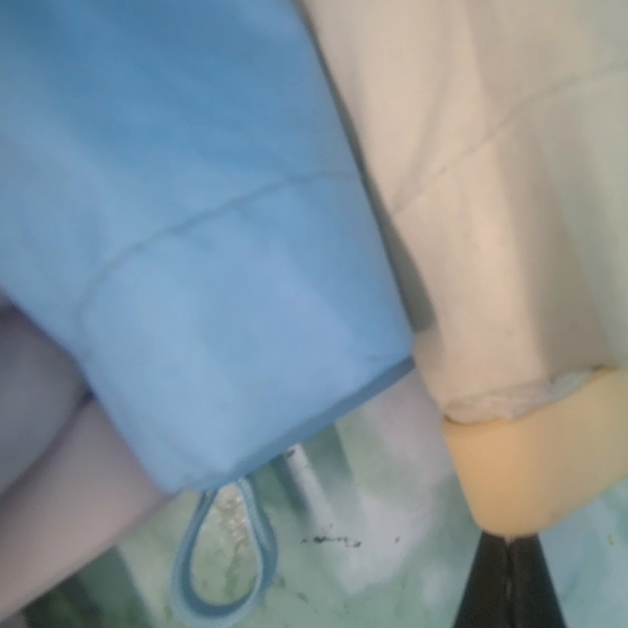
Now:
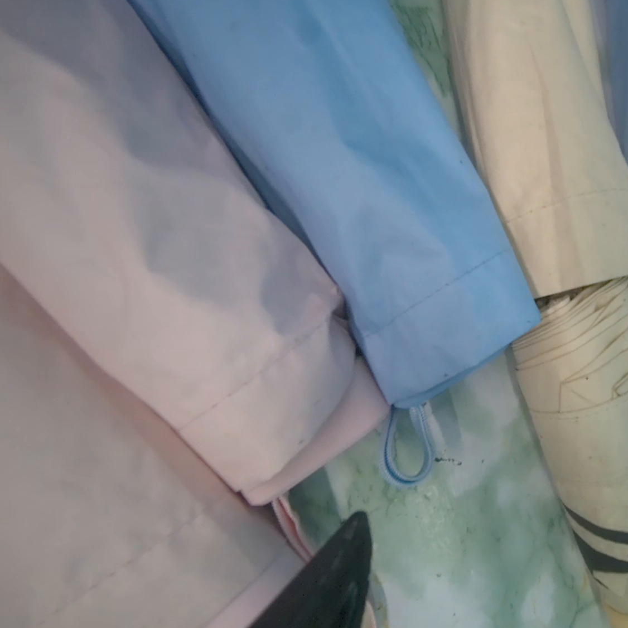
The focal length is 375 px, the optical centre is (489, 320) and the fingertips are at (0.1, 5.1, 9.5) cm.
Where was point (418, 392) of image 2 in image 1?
[204, 475]
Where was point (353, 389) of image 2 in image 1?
[64, 456]
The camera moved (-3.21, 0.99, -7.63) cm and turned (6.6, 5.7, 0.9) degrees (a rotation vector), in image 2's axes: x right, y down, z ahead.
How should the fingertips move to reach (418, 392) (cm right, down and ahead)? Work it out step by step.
In image 1: (204, 475)
Lens distortion: small
Corrected for the turn = (204, 475) rotated by (-6.6, -5.7, -0.9) degrees = (123, 551)
Parallax in x = 123 - 418 = -295 px
Pixels from centre = 123 - 489 = -366 px
Depth = (focal length × move right - pixels from centre × move ahead) / parallax = (375 × (-3.21) - (-366) × (-7.63)) / (-295) = (-1203.75 - 2792.58) / (-295) = -3996.33 / (-295) = 13.5 cm
Right of the camera ≈ -2.6 cm
Down from the camera ≈ 2.4 cm
Offset = (right, down, depth) - fingertips = (-2.6, 2.4, 13.5) - (0.1, 5.1, 9.5) = (-2.7, -2.7, 4.0) cm
Would closing now pinch that exact spot? no
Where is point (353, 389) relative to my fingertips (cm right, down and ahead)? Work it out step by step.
In image 1: (64, 456)
Lens distortion: small
Corrected for the turn = (64, 456) rotated by (-6.6, -5.7, -0.9) degrees = (-59, 539)
Parallax in x = -59 - 353 = -412 px
Pixels from centre = -59 - 489 = -548 px
Depth = (focal length × move right - pixels from centre × move ahead) / parallax = (375 × (-3.21) - (-548) × (-7.63)) / (-412) = (-1203.75 - 4181.24) / (-412) = -5384.99 / (-412) = 13.1 cm
Right of the camera ≈ -4.8 cm
Down from the camera ≈ 2.2 cm
Offset = (right, down, depth) - fingertips = (-4.8, 2.2, 13.1) - (0.1, 5.1, 9.5) = (-4.9, -2.9, 3.6) cm
Would closing now pinch that exact spot? no
